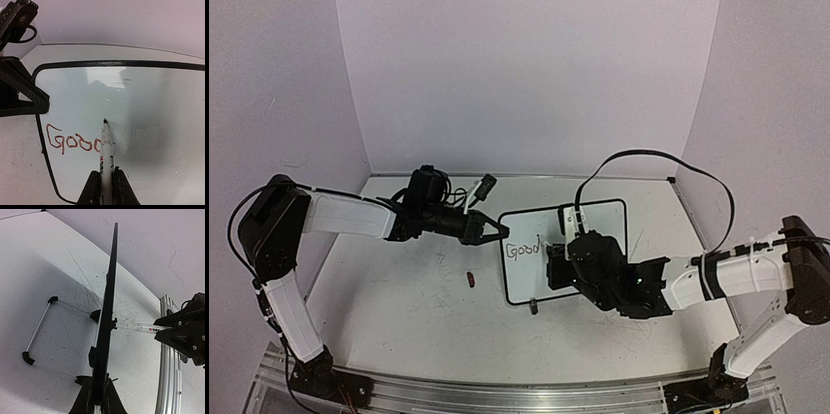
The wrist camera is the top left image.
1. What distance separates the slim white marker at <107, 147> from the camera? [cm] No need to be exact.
11
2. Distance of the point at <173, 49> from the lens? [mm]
525
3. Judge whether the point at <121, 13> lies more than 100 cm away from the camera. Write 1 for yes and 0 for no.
0
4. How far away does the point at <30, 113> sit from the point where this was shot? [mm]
150
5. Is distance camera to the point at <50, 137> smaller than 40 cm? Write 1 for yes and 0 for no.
1
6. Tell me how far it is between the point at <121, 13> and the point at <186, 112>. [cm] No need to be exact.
52
